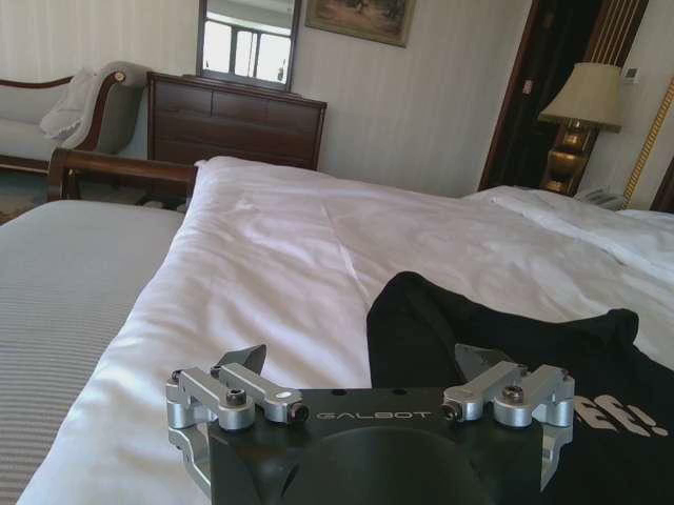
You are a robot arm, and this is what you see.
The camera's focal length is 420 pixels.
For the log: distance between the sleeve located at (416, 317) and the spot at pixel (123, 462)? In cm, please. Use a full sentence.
The sleeve located at (416, 317) and the spot at pixel (123, 462) are 33.5 cm apart.
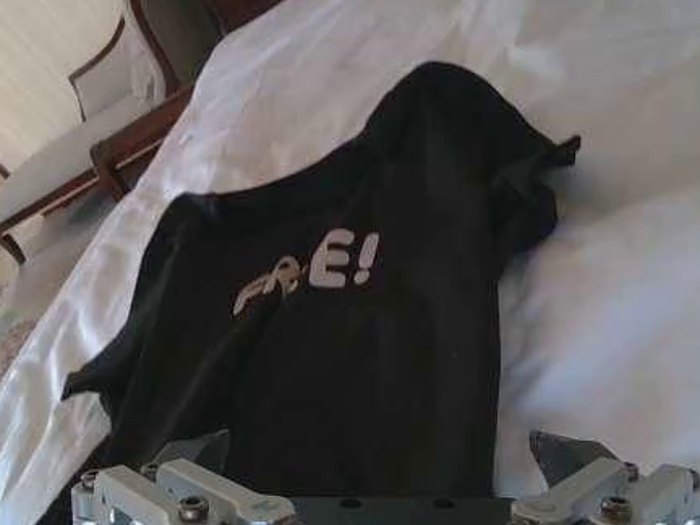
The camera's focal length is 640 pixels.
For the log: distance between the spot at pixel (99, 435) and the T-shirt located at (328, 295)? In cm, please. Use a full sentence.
The spot at pixel (99, 435) and the T-shirt located at (328, 295) are 23.2 cm apart.
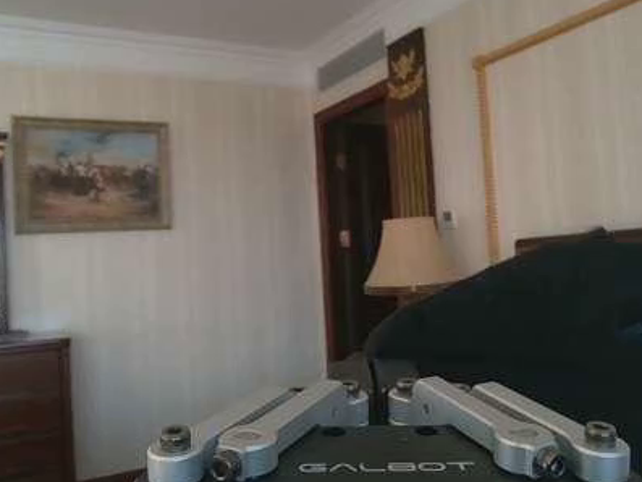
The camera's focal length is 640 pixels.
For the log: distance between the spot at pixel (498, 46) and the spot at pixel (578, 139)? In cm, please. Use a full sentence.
The spot at pixel (498, 46) and the spot at pixel (578, 139) are 58.9 cm apart.
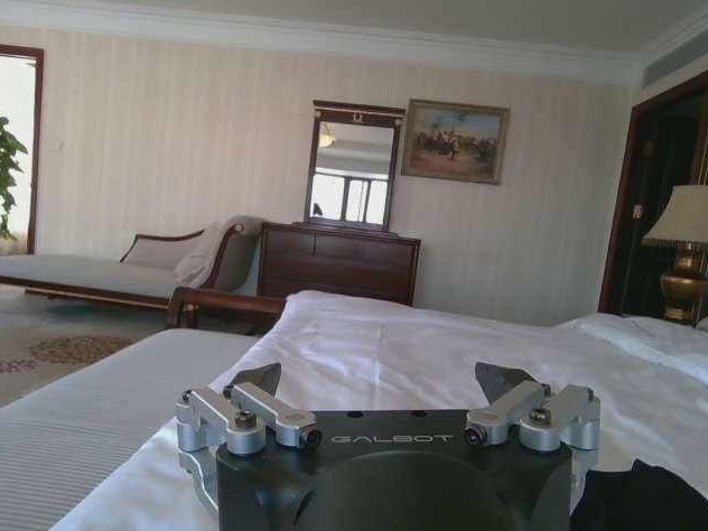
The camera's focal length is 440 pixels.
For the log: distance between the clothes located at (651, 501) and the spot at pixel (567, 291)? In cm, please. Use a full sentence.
The clothes located at (651, 501) and the spot at pixel (567, 291) are 352.7 cm apart.
